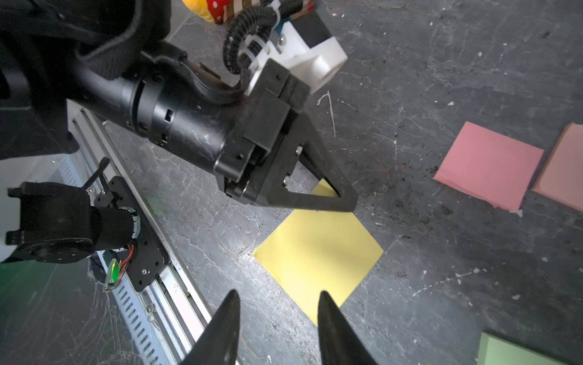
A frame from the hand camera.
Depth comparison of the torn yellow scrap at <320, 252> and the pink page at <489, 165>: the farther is the pink page.
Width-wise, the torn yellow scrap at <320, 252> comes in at 7.7 cm.
